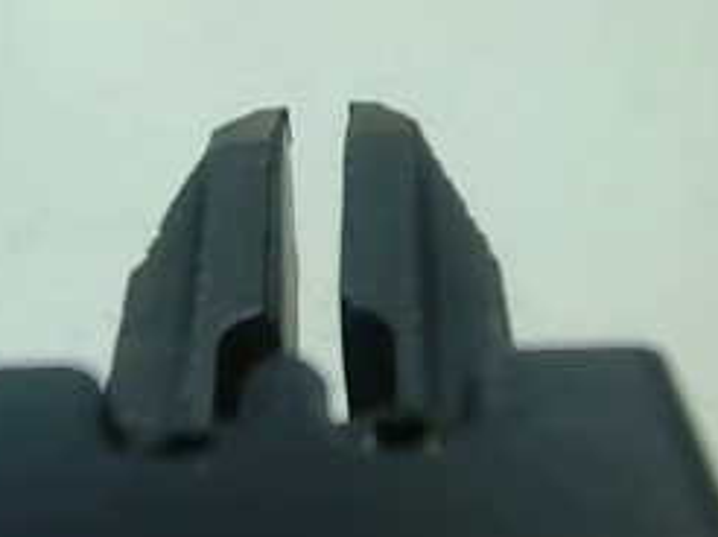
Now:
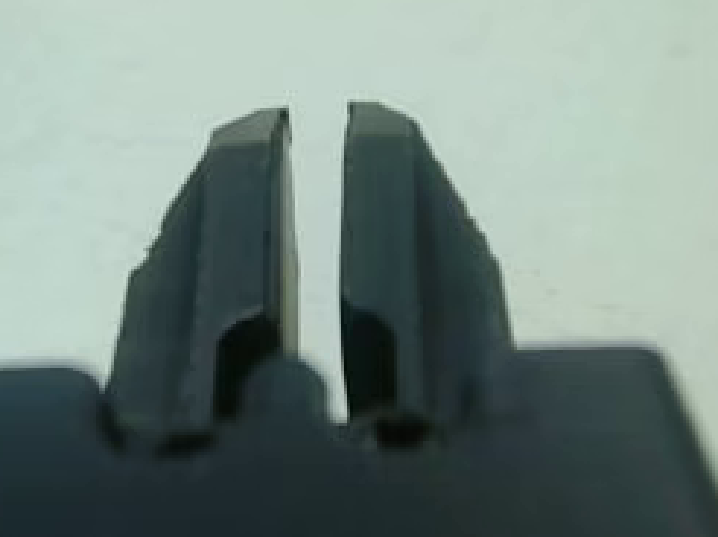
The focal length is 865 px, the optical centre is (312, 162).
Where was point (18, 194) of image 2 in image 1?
[6, 291]
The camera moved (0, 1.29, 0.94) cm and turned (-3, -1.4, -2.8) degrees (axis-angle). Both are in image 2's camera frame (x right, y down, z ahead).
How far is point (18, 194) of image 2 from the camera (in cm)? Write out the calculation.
In image 1: (6, 291)
Lens distortion: small
Without the rotation = (6, 291) rotated by (3, 1.4, 2.8) degrees = (27, 230)
Disparity in y = 230 - 194 = 36 px
Pixels from centre = 230 - 162 = 68 px
Depth = (focal length * move down - pixels from centre * move ahead) / disparity = (865 * 1.29 - 68 * 0.94) / 36 = (1115.85 - 63.92) / 36 = 1051.93 / 36 = 29.2 cm
